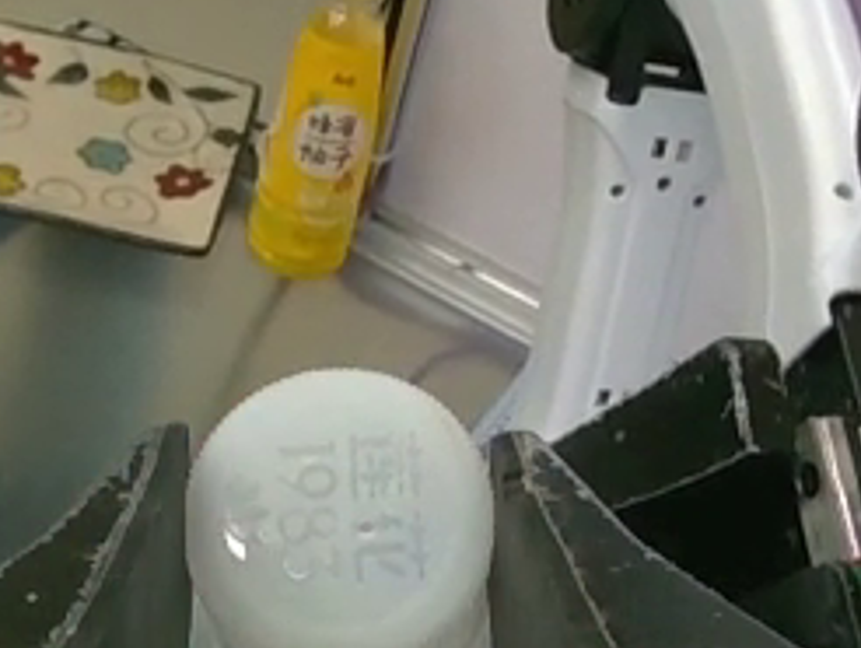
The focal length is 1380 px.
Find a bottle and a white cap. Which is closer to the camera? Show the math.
Bottle: pixel (316, 166), depth ≈ 83.3 cm
White cap: pixel (337, 495), depth ≈ 14.0 cm
Comparison: 14.0 < 83.3
Closer: white cap
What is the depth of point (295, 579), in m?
0.137
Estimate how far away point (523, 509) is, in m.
0.118
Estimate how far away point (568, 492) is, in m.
0.118
